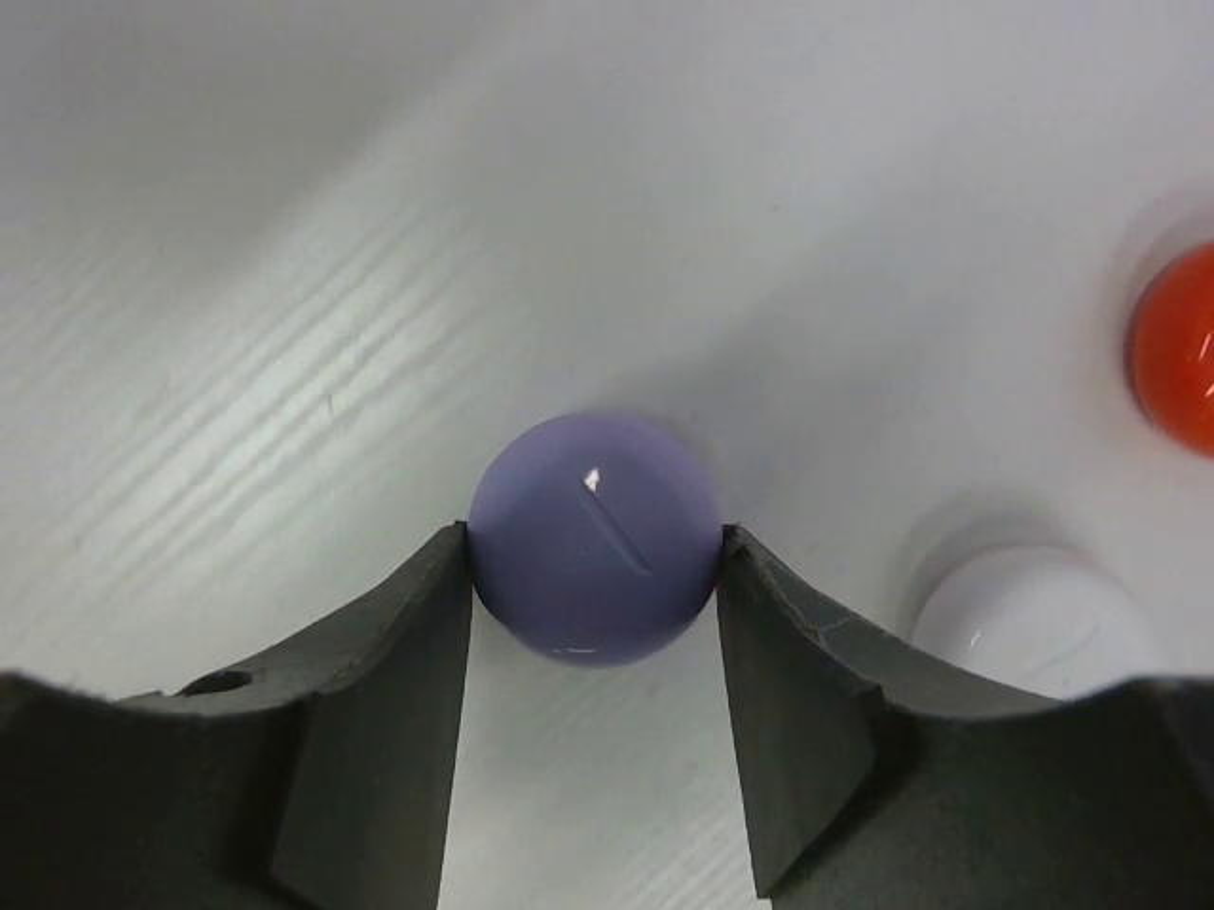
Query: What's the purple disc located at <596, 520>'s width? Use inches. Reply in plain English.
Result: The real-world width of the purple disc located at <596, 520> is close to 1.8 inches.
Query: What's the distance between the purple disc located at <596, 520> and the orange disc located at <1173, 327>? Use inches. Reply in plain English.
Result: The purple disc located at <596, 520> and the orange disc located at <1173, 327> are 4.8 inches apart.
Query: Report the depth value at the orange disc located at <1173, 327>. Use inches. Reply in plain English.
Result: From where the picture was taken, the orange disc located at <1173, 327> is about 5.8 inches away.
